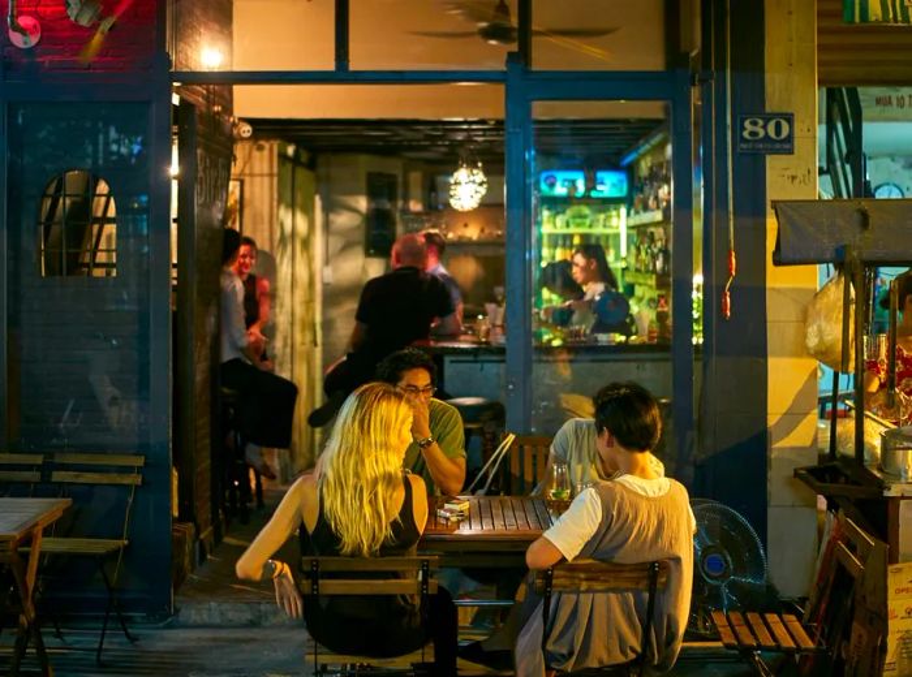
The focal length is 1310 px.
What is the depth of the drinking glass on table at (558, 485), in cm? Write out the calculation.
Endpoints: (562, 463), (556, 513)
Real size: about 22.9 cm
Apparent size = sqrt((562 - 556)^2 + (513 - 463)^2) = 50 px
Distance from the camera = focal length * real size / apparent size = 1310 * 22.9 / 50 = 600.0 cm
